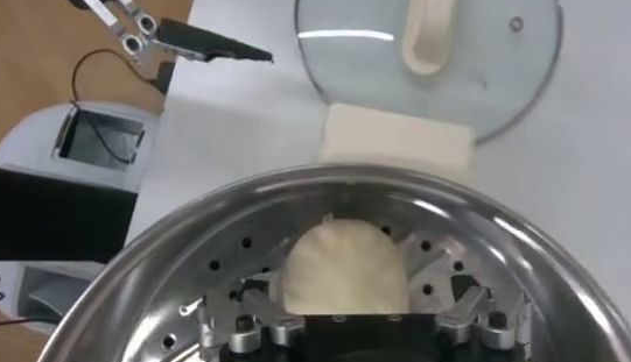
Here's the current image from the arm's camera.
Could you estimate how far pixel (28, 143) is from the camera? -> 94.4 cm.
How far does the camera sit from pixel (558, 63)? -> 38.5 cm.
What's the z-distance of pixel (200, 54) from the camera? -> 21.1 cm.
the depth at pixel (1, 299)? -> 89.7 cm.
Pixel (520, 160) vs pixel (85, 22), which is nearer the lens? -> Pixel (520, 160).
